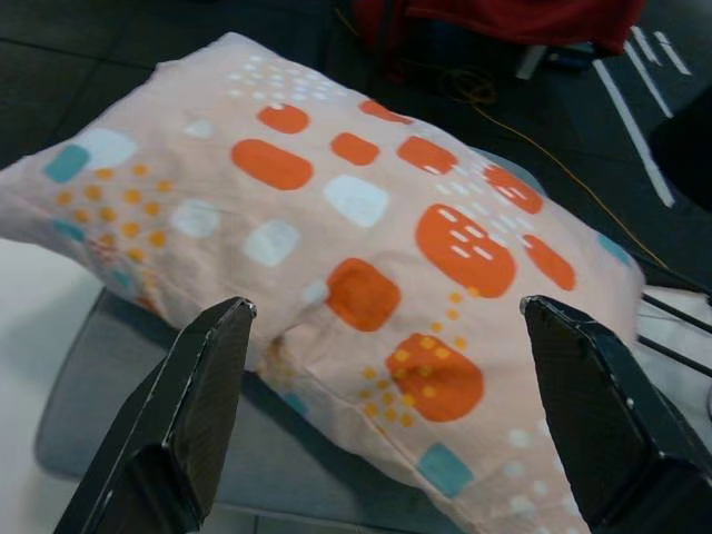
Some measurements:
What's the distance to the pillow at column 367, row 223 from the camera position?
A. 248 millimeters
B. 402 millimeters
B. 402 millimeters
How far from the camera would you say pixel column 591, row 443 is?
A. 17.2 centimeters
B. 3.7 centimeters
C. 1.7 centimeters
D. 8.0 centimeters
D. 8.0 centimeters
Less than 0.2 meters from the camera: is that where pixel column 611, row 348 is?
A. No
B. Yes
B. Yes
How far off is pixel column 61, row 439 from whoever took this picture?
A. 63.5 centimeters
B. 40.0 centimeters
B. 40.0 centimeters
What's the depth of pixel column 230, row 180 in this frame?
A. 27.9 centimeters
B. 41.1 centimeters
B. 41.1 centimeters
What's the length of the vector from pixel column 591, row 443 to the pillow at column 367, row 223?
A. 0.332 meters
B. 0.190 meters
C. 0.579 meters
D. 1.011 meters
A. 0.332 meters
